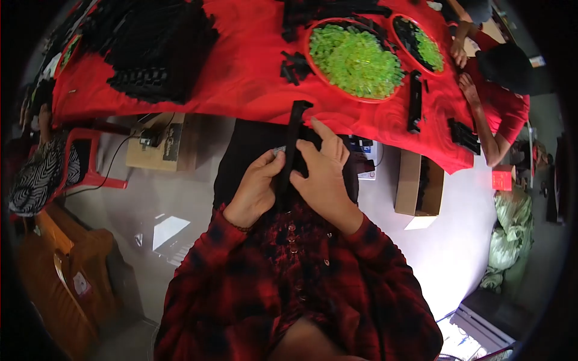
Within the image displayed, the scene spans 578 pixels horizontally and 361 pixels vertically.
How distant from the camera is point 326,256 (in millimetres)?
267

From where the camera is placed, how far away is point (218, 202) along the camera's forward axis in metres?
0.467

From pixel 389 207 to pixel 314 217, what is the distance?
28.52 inches

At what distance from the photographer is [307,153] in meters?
0.282

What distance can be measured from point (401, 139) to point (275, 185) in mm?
338

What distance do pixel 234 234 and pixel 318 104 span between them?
0.979 ft

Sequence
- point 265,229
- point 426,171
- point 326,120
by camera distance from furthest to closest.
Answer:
point 426,171 > point 326,120 > point 265,229

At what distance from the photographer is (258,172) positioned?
0.997ft

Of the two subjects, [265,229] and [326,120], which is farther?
[326,120]

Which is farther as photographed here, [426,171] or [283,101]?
[426,171]

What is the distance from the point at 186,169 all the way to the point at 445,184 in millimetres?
1376

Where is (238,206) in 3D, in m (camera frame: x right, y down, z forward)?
(-0.079, 0.044, 0.296)

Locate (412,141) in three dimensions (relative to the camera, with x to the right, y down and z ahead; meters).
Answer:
(0.332, -0.100, 0.402)

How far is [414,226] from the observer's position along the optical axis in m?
0.843

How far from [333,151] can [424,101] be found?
392 millimetres

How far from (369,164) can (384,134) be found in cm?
39.0

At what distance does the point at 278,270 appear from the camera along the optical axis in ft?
0.810

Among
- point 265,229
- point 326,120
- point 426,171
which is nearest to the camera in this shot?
point 265,229

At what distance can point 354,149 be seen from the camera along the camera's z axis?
0.790 meters

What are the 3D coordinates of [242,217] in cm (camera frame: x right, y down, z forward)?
(-7.3, 6.2, 29.7)

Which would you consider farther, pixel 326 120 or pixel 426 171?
pixel 426 171

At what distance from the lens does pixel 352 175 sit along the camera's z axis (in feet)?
1.497

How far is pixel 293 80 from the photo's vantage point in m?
0.357
